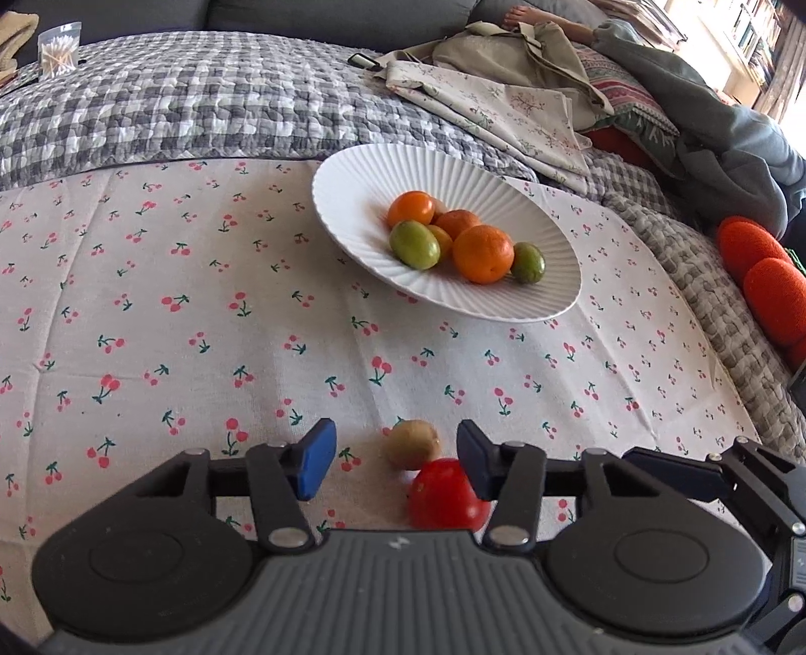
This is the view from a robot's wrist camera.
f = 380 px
Since the smooth orange fruit at (482, 249) won't move, the floral cloth at (180, 306) must go to the right in the image to meet it.
In this photo, the way the smooth orange fruit at (482, 249) must go, left or right, to reach the white ribbed bowl at (356, 183) is left.
Left/right direction to push the floral cloth at (180, 306) to the green fruit at (412, 242): right.
Along the image's vertical axis, the floral cloth at (180, 306) is displaced from the white ribbed bowl at (356, 183) in this direction: down.
